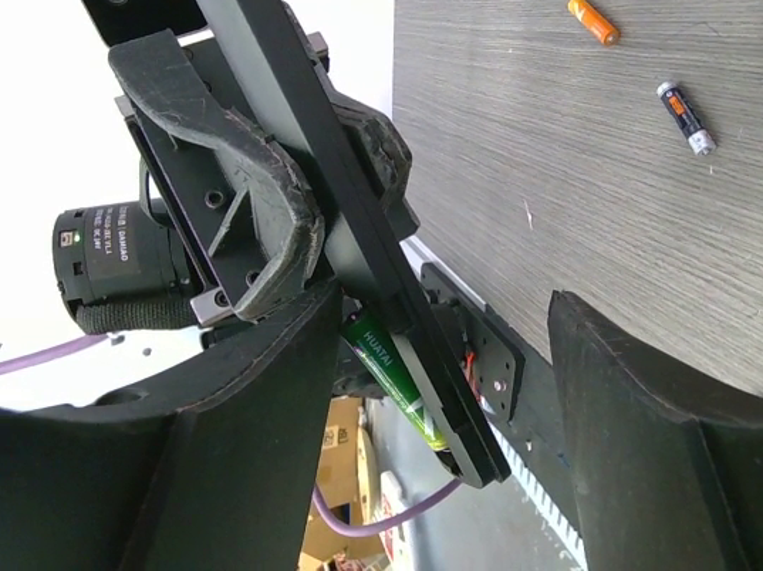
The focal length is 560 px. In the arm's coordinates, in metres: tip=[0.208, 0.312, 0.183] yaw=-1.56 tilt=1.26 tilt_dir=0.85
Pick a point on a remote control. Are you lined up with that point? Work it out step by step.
Remote control: pixel (262, 31)
Spot straight below the gripper: (445, 296)
Offset right in the image ≈ 0.010 m (measured in the arm's xy plane; from this camera angle, the point appears left of the landing spot)
Offset up in the image ≈ 0.064 m
Image right, in the arm's axes = (cos(yaw), sin(yaw)) = (cos(-1.56), sin(-1.56)) = (0.011, -1.000)
Image up, in the arm's axes = (-sin(yaw), cos(yaw)) = (1.000, 0.011)
Move = offset right × image right + offset up × image up = 0.010 × (0.011, -1.000) + 0.064 × (1.000, 0.011) = (0.064, -0.009) m
New position = tip + move = (0.208, 0.312) + (0.064, -0.009) = (0.272, 0.303) m
Distance to move = √(0.064² + (-0.009)²) = 0.065 m
Lined up (within 0.02 m)? 0.065 ≥ 0.02, so no
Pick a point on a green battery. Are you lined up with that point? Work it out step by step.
Green battery: pixel (385, 365)
Spot straight below the gripper: (445, 296)
Offset right in the image ≈ 0.003 m
Offset up in the image ≈ -0.015 m
Image right, in the arm's axes = (cos(yaw), sin(yaw)) = (cos(-1.56), sin(-1.56)) = (0.011, -1.000)
Image up, in the arm's axes = (-sin(yaw), cos(yaw)) = (1.000, 0.011)
Move = offset right × image right + offset up × image up = 0.003 × (0.011, -1.000) + (-0.015) × (1.000, 0.011) = (-0.015, -0.003) m
New position = tip + move = (0.208, 0.312) + (-0.015, -0.003) = (0.193, 0.309) m
Distance to move = √((-0.015)² + (-0.003)²) = 0.015 m
Lined up (within 0.02 m)? 0.015 < 0.02, so yes
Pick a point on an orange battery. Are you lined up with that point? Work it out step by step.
Orange battery: pixel (594, 19)
Spot straight below the gripper: (445, 296)
Offset right in the image ≈ -0.143 m (measured in the arm's xy plane; from this camera angle, the point appears right of the landing spot)
Offset up in the image ≈ 0.106 m
Image right, in the arm's axes = (cos(yaw), sin(yaw)) = (cos(-1.56), sin(-1.56)) = (0.011, -1.000)
Image up, in the arm's axes = (-sin(yaw), cos(yaw)) = (1.000, 0.011)
Move = offset right × image right + offset up × image up = -0.143 × (0.011, -1.000) + 0.106 × (1.000, 0.011) = (0.104, 0.144) m
New position = tip + move = (0.208, 0.312) + (0.104, 0.144) = (0.312, 0.456) m
Distance to move = √(0.104² + 0.144²) = 0.178 m
Lined up (within 0.02 m)? 0.178 ≥ 0.02, so no
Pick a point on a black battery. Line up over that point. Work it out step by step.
Black battery: pixel (686, 117)
Spot straight below the gripper: (445, 296)
Offset right in the image ≈ -0.071 m (measured in the arm's xy plane; from this camera angle, the point appears right of the landing spot)
Offset up in the image ≈ 0.050 m
Image right, in the arm's axes = (cos(yaw), sin(yaw)) = (cos(-1.56), sin(-1.56)) = (0.011, -1.000)
Image up, in the arm's axes = (-sin(yaw), cos(yaw)) = (1.000, 0.011)
Move = offset right × image right + offset up × image up = -0.071 × (0.011, -1.000) + 0.050 × (1.000, 0.011) = (0.049, 0.072) m
New position = tip + move = (0.208, 0.312) + (0.049, 0.072) = (0.257, 0.384) m
Distance to move = √(0.049² + 0.072²) = 0.087 m
Already lined up (within 0.02 m)? 0.087 ≥ 0.02, so no
